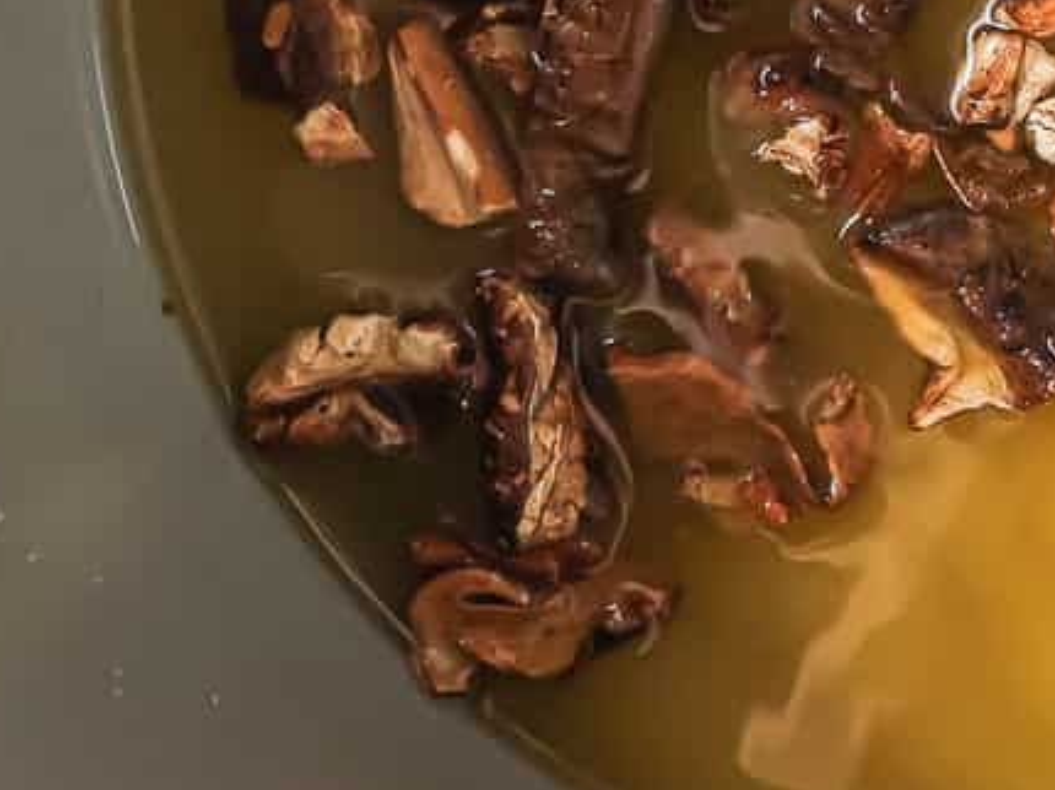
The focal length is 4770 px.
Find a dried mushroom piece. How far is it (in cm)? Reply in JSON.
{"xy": [531, 420], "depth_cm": 47.6}
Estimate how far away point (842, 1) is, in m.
0.480
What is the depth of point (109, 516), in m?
0.473
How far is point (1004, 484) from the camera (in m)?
0.480
